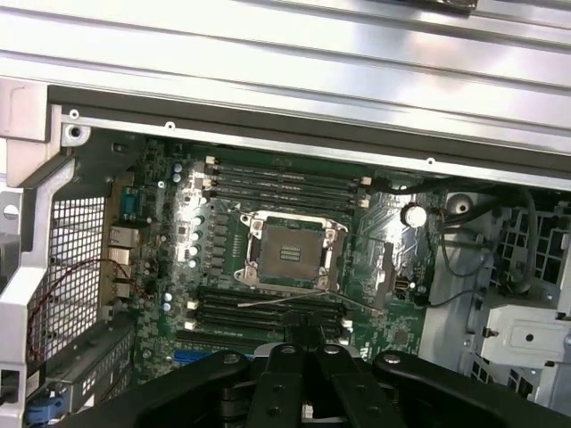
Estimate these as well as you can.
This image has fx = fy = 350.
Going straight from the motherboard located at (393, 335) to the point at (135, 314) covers twenty-six centimetres.
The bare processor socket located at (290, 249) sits thirty-four centimetres from the camera.
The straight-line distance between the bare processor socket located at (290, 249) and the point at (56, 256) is nineteen centimetres.
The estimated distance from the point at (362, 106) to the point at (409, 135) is eighteen centimetres.
